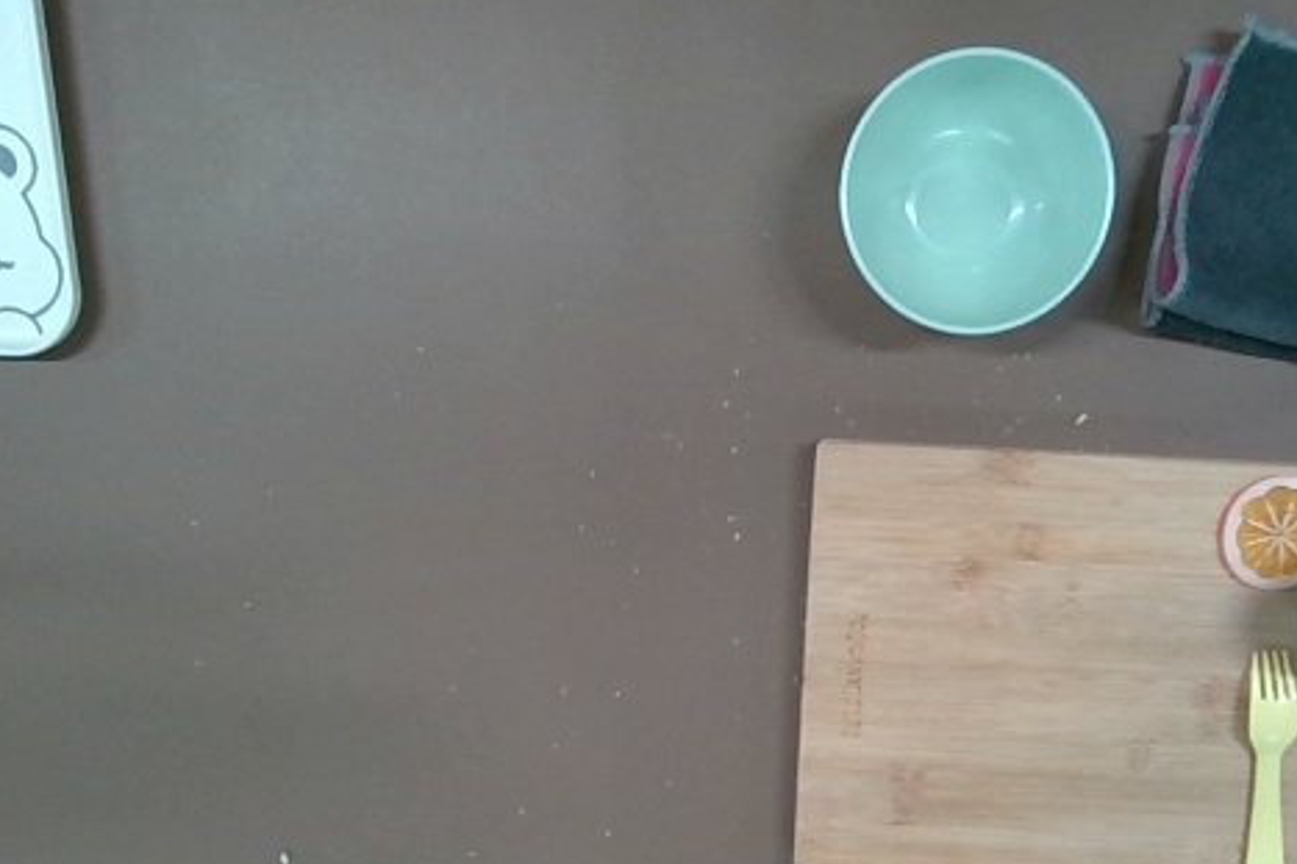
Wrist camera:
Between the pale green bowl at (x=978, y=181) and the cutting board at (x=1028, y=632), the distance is 0.222 metres.
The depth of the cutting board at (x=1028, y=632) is 0.552 metres.
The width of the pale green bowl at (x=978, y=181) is 0.118 metres.
